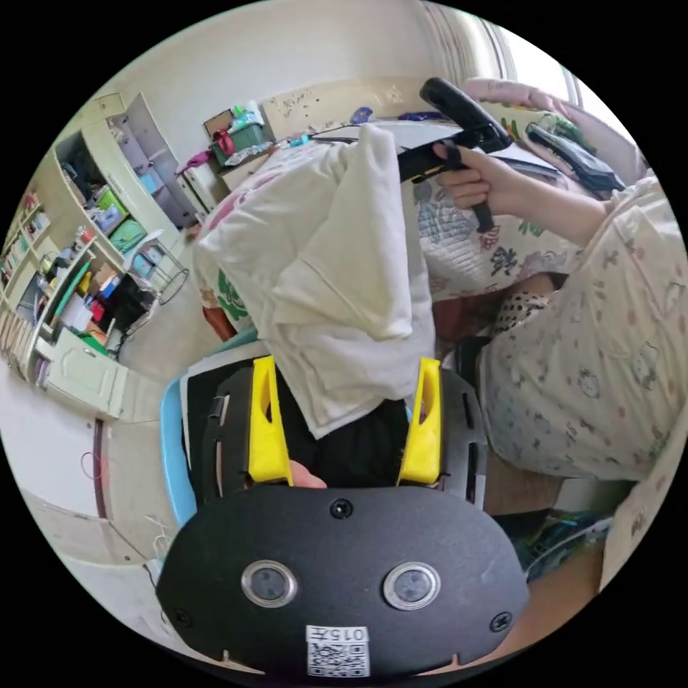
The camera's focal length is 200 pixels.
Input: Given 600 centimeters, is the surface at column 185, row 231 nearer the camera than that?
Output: Yes.
